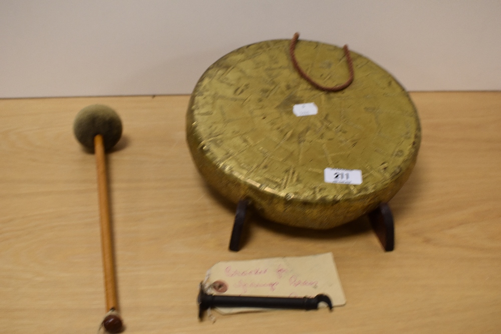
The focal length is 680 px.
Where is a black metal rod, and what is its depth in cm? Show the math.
Location: (259, 302)
Edge pixels: (199, 302), (331, 303)
Size in pixels = √((331 - 199)² + (303 - 302)²) = 132 px
Actual size ≈ 12.0 cm
Depth = focal length × actual size / size in pixels = 680 × 12.0 / 132 = 61.8 cm
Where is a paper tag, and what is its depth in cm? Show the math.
Location: (276, 279)
Edge pixels: (205, 281), (338, 277)
Size in pixels = √((338 - 205)² + (281 - 277)²) = 133 px
Actual size ≈ 12.6 cm
Depth = focal length × actual size / size in pixels = 680 × 12.6 / 133 = 64.4 cm
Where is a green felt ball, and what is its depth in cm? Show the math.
Location: (97, 125)
Edge pixels: (73, 123), (121, 128)
Size in pixels = √((121 - 73)² + (128 - 123)²) = 48 px
Actual size ≈ 5.0 cm
Depth = focal length × actual size / size in pixels = 680 × 5.0 / 48 = 70.8 cm
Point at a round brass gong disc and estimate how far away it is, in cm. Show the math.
Location: (306, 144)
Edge pixels: (188, 114), (417, 152)
Size in pixels = √((417 - 188)² + (152 - 114)²) = 232 px
Actual size ≈ 22.5 cm
Depth = focal length × actual size / size in pixels = 680 × 22.5 / 232 = 65.9 cm
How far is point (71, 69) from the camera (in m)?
0.79
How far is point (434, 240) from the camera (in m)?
0.70
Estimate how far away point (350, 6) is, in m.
0.78
